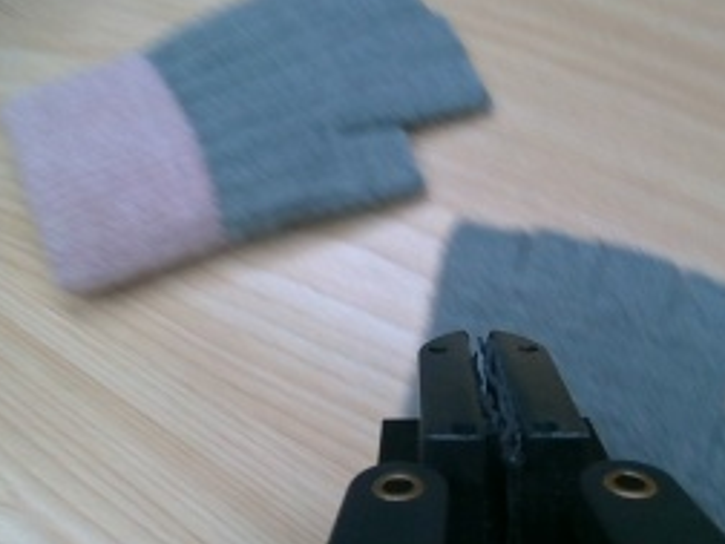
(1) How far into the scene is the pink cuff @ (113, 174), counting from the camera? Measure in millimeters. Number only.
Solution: 191
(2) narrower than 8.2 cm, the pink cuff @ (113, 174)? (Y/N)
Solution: Y.
